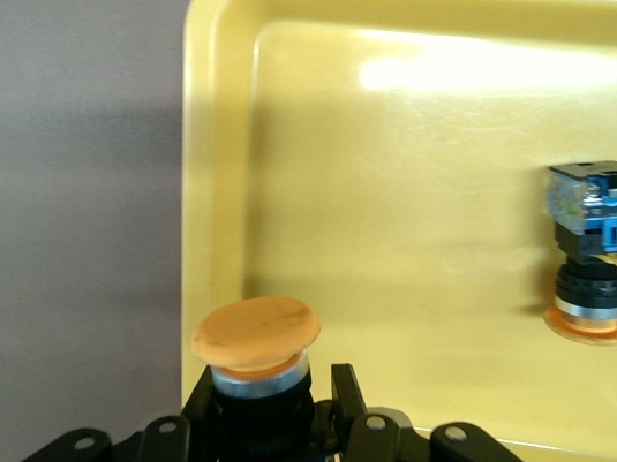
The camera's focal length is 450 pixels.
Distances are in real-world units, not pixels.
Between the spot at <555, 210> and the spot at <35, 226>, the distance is 277 mm.
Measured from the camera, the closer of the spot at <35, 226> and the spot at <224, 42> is the spot at <224, 42>.
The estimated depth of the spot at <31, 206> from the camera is 251 mm.
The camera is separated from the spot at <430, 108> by 212 mm.
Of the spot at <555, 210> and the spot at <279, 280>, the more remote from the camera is the spot at <279, 280>.
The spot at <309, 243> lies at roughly 237 mm from the camera.
